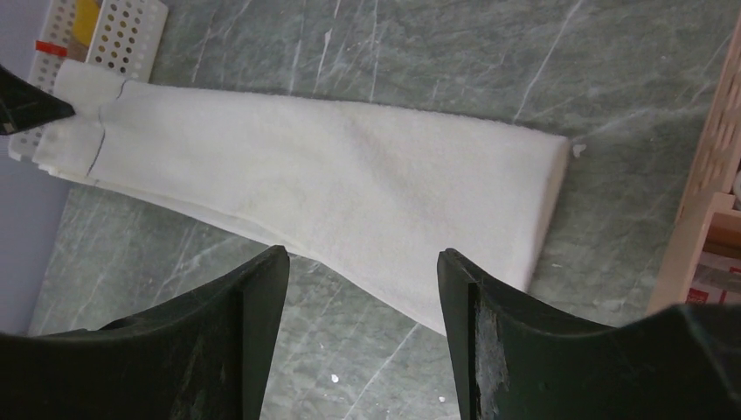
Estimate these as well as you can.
Along the line the hand is pointing, how far ahead of the fingertips does the towel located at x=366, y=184 lie?
[A] 0.106 m
[B] 0.155 m
B
